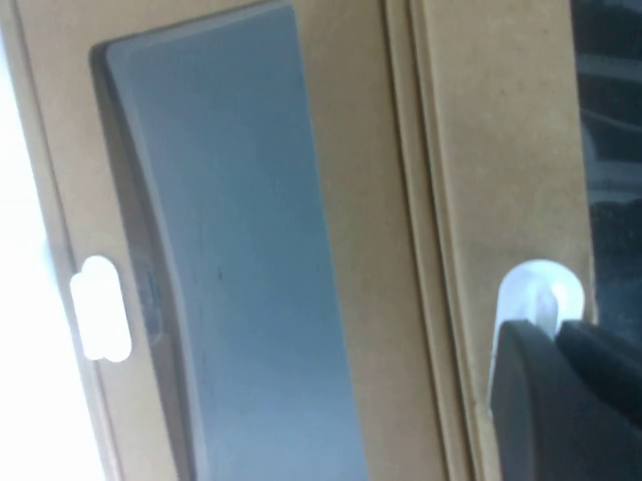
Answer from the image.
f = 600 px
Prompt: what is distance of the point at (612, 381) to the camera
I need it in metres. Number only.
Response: 0.094

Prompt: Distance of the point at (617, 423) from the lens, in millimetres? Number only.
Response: 78

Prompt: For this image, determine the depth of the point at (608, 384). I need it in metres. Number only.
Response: 0.095

